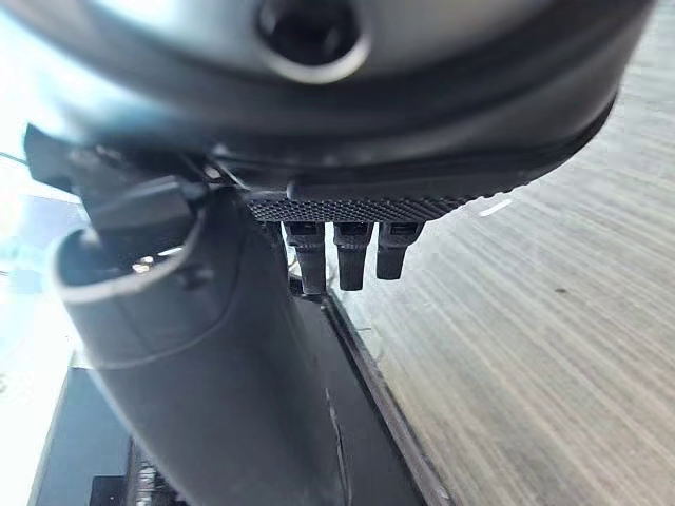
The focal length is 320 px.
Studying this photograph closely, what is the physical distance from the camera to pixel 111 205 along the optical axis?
5.0 centimetres

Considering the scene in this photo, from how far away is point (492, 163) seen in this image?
0.200ft

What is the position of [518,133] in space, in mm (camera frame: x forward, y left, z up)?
(55, -32, 23)

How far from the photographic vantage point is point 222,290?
5.7cm

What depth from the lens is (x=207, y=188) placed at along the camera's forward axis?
2.29 inches

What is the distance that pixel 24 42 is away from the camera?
0.120 feet

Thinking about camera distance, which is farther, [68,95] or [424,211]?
[424,211]

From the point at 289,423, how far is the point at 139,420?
3.0cm

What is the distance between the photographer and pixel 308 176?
5.8cm

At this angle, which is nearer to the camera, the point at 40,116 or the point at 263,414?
the point at 40,116

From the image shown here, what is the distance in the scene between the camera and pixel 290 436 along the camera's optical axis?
74 millimetres

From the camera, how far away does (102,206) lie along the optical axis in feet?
0.16

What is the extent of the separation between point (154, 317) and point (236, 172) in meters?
0.03

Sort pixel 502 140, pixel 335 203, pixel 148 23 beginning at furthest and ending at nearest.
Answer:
pixel 335 203 → pixel 502 140 → pixel 148 23

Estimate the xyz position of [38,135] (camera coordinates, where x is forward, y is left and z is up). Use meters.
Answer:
(0.049, 0.046, 0.020)

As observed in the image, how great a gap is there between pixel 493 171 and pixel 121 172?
2.63 inches

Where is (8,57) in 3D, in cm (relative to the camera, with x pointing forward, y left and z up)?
(3.8, 4.0, 2.6)

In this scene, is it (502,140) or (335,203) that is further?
(335,203)

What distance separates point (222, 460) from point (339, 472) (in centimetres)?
4.0

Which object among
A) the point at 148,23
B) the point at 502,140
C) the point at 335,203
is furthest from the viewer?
the point at 335,203

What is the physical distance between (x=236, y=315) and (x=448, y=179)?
49mm

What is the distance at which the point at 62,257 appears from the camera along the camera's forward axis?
51 millimetres

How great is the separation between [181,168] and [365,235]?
0.10 m
